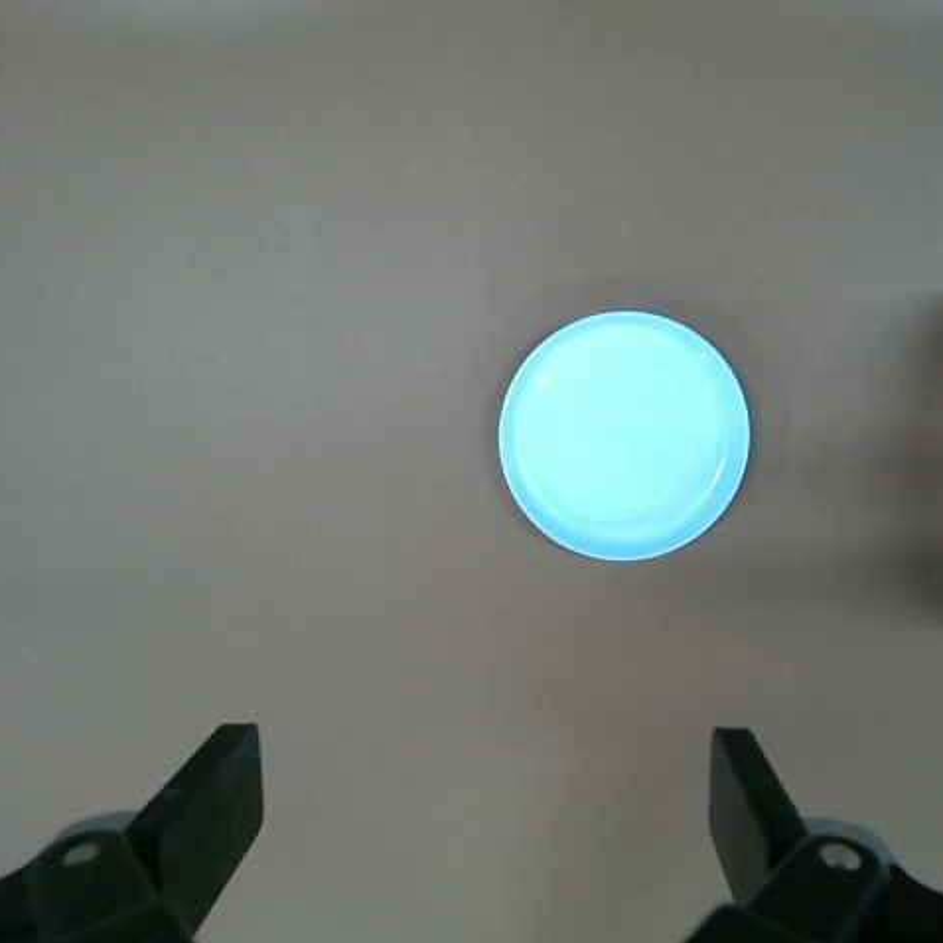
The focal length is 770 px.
What movement along the gripper's own three axes takes its tips to the blue plate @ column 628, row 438?
=> 8.2 cm right, 5.8 cm up and 42.5 cm forward to reach the blue plate.
